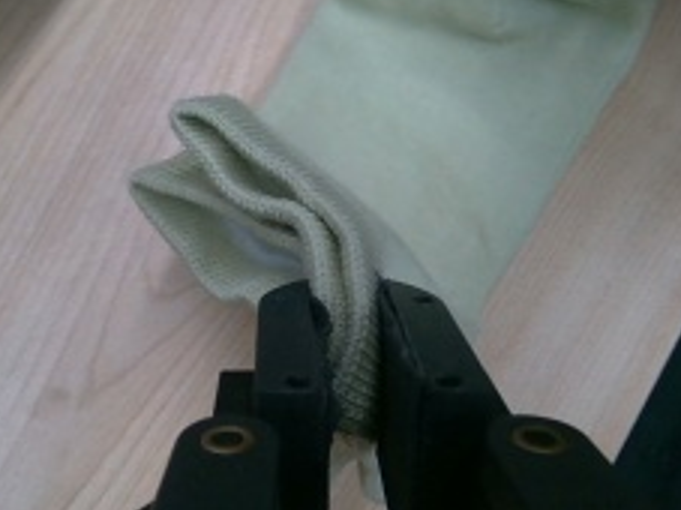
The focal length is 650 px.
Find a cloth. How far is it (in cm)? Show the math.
Position in the image: (388, 172)
Opposite edges: (312, 24), (525, 231)
Size in the image = √((525 - 312)² + (231 - 24)²) = 297 px
Physical size ≈ 8.0 cm
Distance from the camera = focal length × physical size / size in the image = 650 × 8.0 / 297 = 17.5 cm
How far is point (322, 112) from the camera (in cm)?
17.3
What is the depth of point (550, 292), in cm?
17.8
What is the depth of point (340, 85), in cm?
17.4
